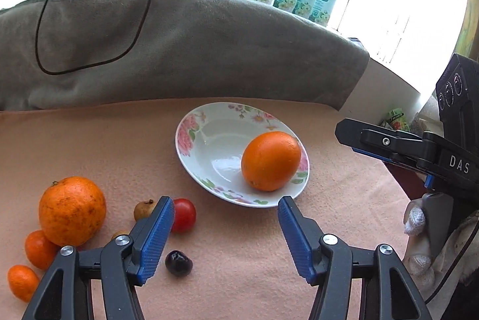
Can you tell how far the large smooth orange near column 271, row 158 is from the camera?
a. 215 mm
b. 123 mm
a

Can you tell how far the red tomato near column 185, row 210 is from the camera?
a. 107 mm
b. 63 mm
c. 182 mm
c

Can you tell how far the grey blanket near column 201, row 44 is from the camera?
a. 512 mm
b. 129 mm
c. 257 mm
c

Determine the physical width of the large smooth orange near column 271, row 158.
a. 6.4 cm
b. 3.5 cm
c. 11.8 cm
a

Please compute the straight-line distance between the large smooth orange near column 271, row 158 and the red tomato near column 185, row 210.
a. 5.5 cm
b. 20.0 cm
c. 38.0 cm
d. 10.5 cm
d

